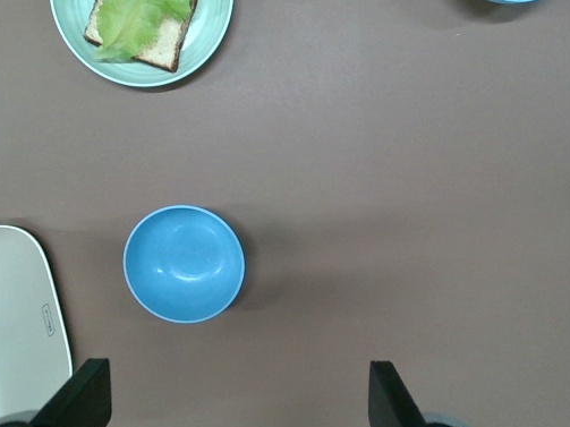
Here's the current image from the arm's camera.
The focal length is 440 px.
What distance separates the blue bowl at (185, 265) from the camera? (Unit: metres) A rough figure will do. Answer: The blue bowl at (185, 265) sits about 0.52 m away.
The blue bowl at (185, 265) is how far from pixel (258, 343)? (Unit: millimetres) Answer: About 138 mm, straight-line.
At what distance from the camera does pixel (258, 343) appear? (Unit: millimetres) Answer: 556 mm or so.
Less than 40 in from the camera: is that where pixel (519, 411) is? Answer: yes
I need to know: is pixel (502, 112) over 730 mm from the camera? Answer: no
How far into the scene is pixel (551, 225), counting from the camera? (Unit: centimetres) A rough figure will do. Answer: Its depth is about 53 cm.
